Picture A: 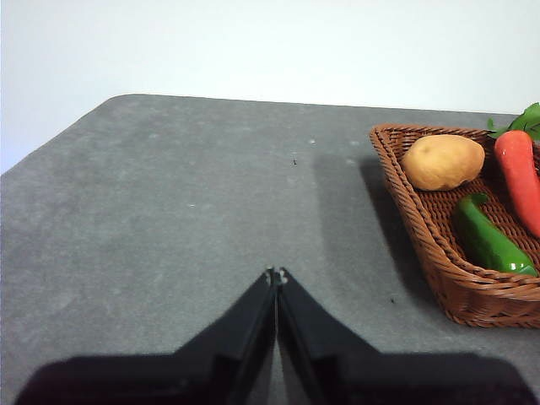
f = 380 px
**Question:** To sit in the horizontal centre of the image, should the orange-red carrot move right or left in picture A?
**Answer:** left

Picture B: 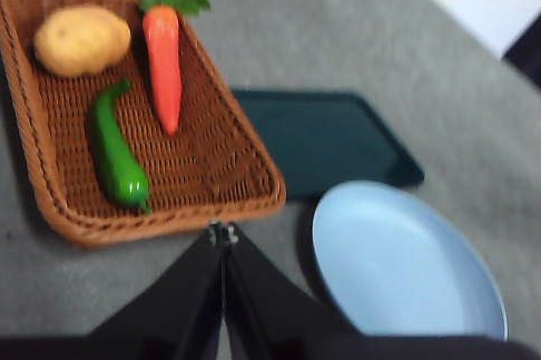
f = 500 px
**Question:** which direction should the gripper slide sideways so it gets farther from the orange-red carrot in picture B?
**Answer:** right

